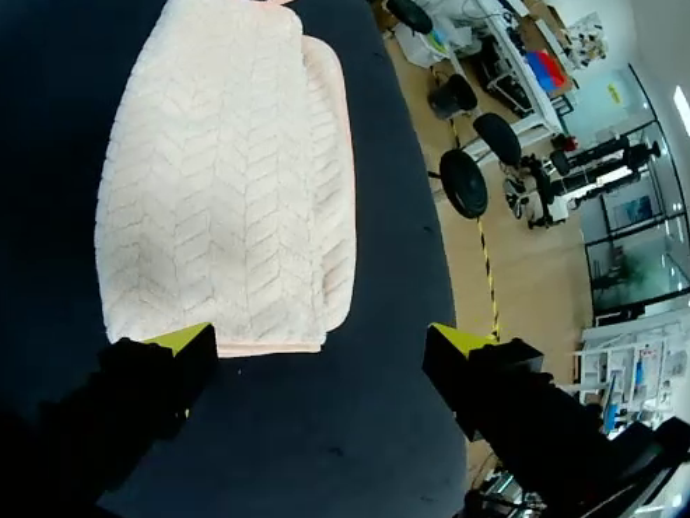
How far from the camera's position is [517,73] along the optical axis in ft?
3.80

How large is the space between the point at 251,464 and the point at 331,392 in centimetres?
10.0

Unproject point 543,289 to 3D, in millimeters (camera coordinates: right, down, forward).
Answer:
(1766, 310, 2182)

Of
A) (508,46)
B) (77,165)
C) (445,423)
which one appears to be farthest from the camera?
(508,46)

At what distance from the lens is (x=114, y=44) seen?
0.17 meters

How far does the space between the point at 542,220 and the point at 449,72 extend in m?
1.47

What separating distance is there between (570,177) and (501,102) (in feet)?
3.49

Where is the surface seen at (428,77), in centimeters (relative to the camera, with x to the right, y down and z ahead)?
(61.6, -124.9, 172.7)

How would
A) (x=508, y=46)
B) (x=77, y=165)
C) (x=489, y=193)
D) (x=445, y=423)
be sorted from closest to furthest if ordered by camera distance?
(x=77, y=165) < (x=445, y=423) < (x=508, y=46) < (x=489, y=193)

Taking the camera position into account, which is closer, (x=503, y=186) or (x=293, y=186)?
(x=293, y=186)

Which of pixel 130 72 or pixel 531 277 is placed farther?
pixel 531 277

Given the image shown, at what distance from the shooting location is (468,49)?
190.9 cm

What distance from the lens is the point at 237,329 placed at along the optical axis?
19.7 cm

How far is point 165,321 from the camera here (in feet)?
0.54

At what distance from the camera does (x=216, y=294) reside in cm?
18.9

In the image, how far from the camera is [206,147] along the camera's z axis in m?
0.20

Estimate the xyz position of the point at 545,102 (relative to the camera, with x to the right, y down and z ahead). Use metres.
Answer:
(1.125, -0.809, 1.172)

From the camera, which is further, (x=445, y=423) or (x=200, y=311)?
(x=445, y=423)

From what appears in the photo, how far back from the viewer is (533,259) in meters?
2.14

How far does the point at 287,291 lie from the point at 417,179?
0.746 ft

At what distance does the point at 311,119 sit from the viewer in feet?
0.90

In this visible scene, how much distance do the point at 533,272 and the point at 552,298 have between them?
51.0 centimetres

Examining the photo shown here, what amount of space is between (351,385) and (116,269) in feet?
0.73
